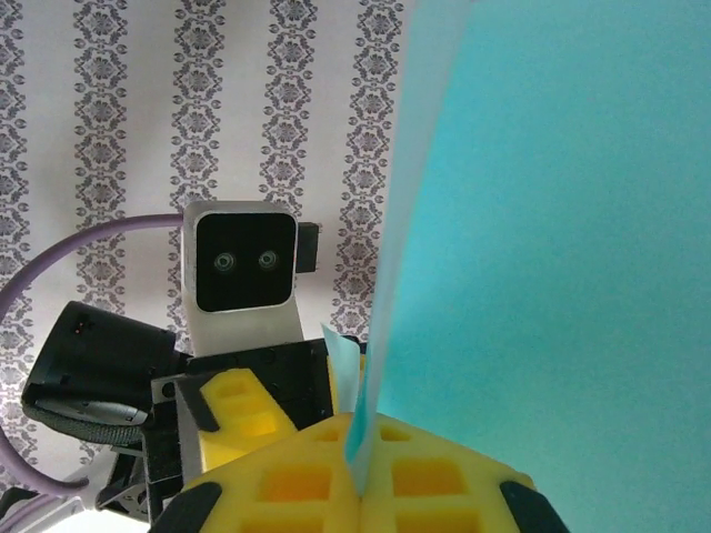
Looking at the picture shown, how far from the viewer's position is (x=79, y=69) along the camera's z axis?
611mm

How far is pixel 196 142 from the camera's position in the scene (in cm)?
66.6

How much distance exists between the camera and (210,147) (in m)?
0.67

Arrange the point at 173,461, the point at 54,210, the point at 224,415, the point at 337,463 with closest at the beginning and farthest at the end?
the point at 337,463 → the point at 224,415 → the point at 173,461 → the point at 54,210

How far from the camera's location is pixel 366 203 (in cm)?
72.2

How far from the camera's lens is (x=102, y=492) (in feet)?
0.94

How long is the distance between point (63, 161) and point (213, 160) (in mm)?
212

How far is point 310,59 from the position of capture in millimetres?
670

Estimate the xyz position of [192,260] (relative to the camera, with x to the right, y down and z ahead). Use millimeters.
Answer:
(-67, -4, 180)

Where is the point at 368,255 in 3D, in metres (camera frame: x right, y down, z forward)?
(0.021, -0.026, 0.738)

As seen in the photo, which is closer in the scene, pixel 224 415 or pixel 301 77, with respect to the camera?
pixel 224 415

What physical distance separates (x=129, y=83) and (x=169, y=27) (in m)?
0.10

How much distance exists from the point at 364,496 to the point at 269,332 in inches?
5.68

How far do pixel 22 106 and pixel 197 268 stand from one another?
0.64 meters

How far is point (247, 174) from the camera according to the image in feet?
2.25

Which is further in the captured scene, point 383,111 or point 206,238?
point 383,111

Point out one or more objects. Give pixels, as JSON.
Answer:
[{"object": "paper plane", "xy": [556, 222]}]

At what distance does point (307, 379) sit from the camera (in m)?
0.19
